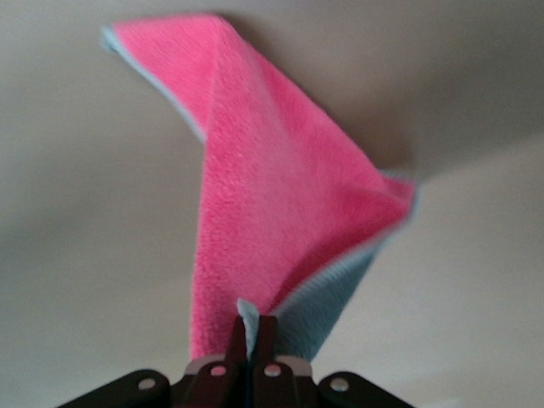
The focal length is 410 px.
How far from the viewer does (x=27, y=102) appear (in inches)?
11.29

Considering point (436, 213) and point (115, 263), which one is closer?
point (436, 213)

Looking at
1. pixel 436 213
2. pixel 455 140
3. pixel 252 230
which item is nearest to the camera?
pixel 252 230

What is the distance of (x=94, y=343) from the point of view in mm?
430

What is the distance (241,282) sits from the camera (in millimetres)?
177

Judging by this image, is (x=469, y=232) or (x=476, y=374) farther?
(x=476, y=374)

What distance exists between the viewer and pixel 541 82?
249 mm

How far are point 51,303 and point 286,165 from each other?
0.304 m

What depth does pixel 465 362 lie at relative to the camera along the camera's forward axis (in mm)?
402

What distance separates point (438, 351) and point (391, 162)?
21.9 centimetres

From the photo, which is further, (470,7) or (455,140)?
(455,140)

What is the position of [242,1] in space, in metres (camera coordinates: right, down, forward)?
(-0.018, -0.121, 0.239)

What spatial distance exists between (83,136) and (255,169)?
6.17 inches

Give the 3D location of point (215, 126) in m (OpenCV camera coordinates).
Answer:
(-0.031, -0.043, 0.224)

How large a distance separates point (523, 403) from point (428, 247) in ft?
0.813

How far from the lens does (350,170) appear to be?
0.860 feet

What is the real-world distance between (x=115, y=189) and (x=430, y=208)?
24.5cm

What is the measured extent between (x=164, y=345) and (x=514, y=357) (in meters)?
0.348

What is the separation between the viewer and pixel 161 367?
1.454 feet

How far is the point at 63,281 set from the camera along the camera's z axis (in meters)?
0.383

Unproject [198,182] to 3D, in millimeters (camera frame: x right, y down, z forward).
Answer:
(-56, -17, 312)

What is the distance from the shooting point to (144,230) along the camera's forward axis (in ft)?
1.122

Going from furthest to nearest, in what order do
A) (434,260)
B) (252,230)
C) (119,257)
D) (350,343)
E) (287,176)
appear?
(350,343), (119,257), (434,260), (287,176), (252,230)
